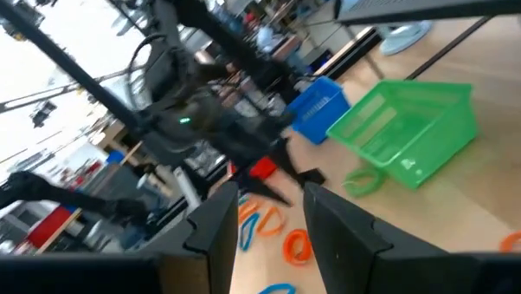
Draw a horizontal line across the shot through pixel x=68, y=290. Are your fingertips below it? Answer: no
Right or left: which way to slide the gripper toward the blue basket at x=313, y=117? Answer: right
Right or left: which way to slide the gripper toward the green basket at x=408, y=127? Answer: right
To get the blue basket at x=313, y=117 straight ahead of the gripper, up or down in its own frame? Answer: down
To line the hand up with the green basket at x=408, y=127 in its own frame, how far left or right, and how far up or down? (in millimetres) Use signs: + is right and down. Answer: 202, 51
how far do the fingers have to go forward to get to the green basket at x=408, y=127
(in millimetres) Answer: 264
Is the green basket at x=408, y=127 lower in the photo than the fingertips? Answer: no
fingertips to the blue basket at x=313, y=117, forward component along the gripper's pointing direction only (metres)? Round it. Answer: 0.39
